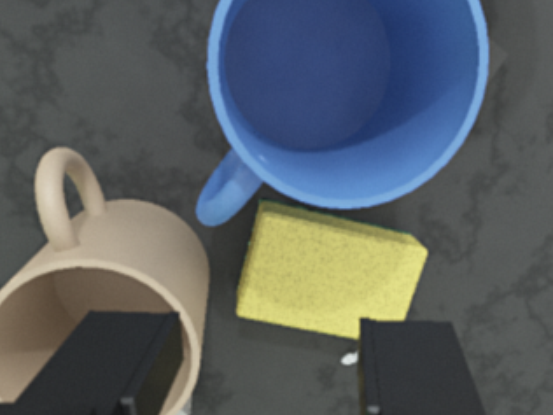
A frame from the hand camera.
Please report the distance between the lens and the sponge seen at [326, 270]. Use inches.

Around 11.2 inches.

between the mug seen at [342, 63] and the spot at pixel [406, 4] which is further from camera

The mug seen at [342, 63].

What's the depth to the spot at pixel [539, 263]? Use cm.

Around 32.8 centimetres.

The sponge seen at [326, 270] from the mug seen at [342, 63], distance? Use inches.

Around 4.2 inches.

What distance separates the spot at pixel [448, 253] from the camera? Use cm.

Around 32.2 centimetres.

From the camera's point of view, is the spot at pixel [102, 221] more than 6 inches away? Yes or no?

Yes.

